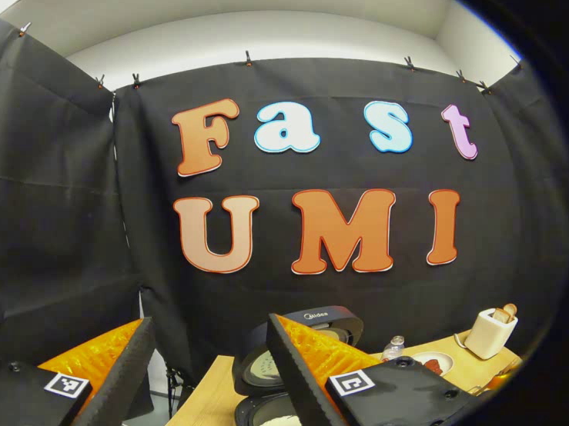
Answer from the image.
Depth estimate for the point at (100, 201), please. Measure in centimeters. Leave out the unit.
71.2

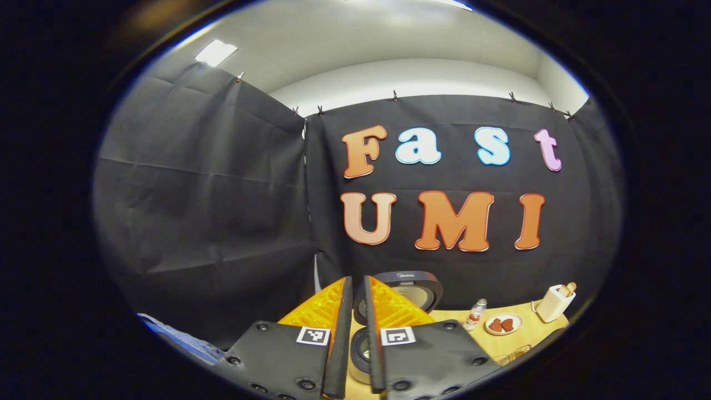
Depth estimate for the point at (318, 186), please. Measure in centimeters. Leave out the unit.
109.9

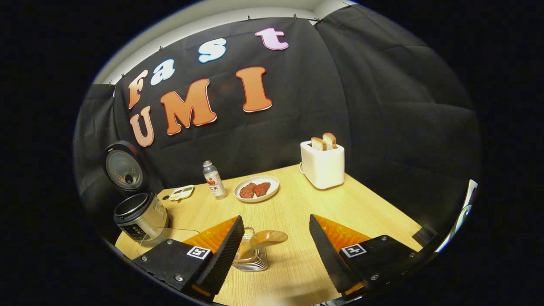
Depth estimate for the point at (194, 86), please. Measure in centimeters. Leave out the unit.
63.0

